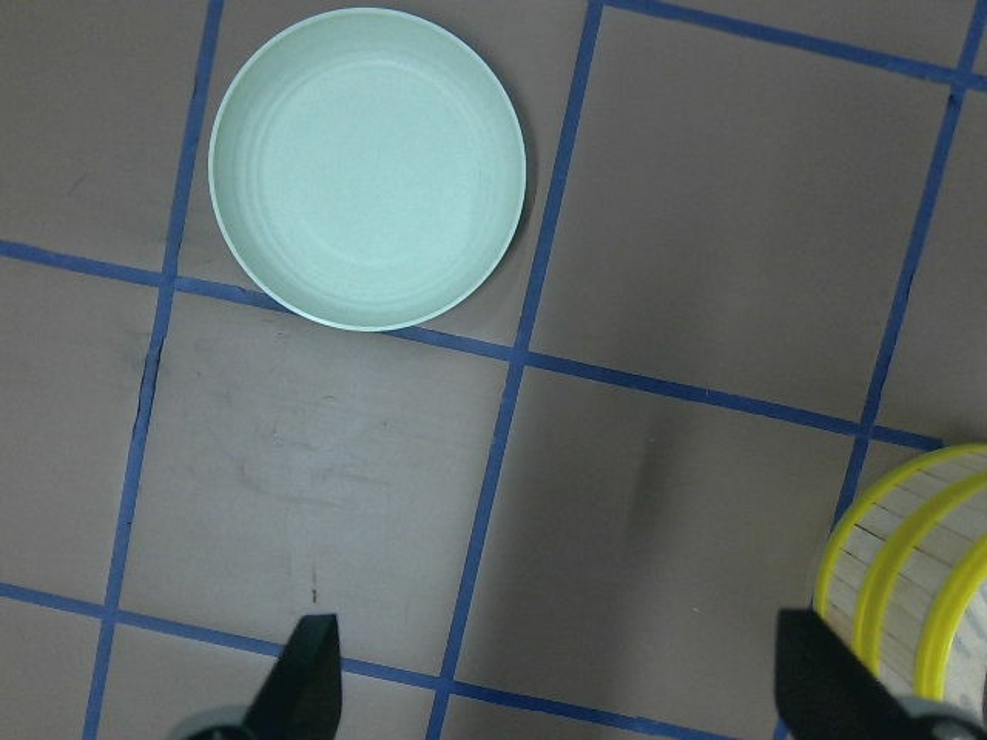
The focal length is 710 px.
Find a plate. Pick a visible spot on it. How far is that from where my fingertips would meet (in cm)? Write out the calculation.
Where the fingertips would meet: pixel (552, 628), depth ≈ 16.0 cm
Plate: pixel (367, 168), depth ≈ 47.2 cm
Forward = object depth - fingertip depth = 47.2 - 16.0 = 31.2 cm
Right of the fingertips ≈ -9.9 cm
Down from the fingertips ≈ -19.1 cm
Total distance = √(forward² + right² + down²) = √(31.2² + (-9.9)² + (-19.1)²) = 37.9 cm
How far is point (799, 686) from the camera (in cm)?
13.6
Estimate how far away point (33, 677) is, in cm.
50.9
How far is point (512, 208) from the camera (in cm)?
46.5
